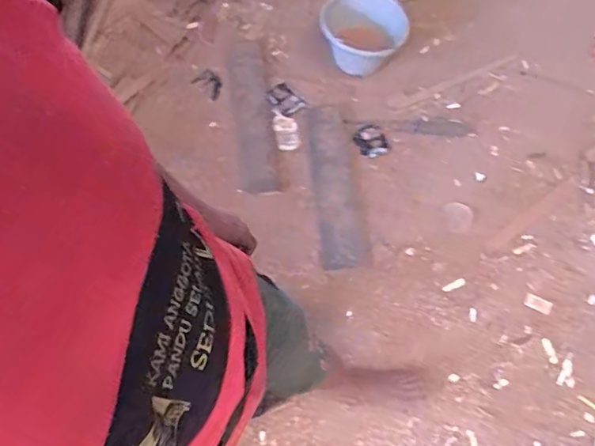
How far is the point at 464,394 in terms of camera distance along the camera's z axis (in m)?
1.447

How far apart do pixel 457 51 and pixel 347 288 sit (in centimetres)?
96.4

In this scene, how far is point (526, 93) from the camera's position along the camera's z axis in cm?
189.2

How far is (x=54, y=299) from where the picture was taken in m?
0.261

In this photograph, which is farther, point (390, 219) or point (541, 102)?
point (541, 102)

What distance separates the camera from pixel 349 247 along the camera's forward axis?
161.3 centimetres

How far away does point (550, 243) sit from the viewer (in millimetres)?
1610

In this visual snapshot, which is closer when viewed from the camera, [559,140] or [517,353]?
[517,353]

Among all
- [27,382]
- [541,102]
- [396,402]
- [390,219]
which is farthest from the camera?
[541,102]

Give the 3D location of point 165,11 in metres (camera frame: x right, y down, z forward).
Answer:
(-0.522, -0.838, 2.153)

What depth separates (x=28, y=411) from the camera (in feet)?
0.799

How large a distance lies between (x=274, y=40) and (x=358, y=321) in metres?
1.061

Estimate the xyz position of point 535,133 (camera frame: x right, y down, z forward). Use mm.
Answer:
(790, -298, 1806)

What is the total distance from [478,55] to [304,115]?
67.3cm

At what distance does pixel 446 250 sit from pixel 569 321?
0.388 meters

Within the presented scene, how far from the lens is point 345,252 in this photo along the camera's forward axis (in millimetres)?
1608

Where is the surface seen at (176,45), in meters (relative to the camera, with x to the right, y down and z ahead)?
(-0.454, -0.669, 2.046)

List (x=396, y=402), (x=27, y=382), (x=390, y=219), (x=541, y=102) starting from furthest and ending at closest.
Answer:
1. (x=541, y=102)
2. (x=390, y=219)
3. (x=396, y=402)
4. (x=27, y=382)

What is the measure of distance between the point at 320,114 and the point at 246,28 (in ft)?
1.599

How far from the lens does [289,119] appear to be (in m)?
1.820

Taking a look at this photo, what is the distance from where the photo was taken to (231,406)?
1.445 ft

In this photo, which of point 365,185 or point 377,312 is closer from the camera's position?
point 377,312

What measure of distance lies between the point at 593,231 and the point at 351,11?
41.06 inches
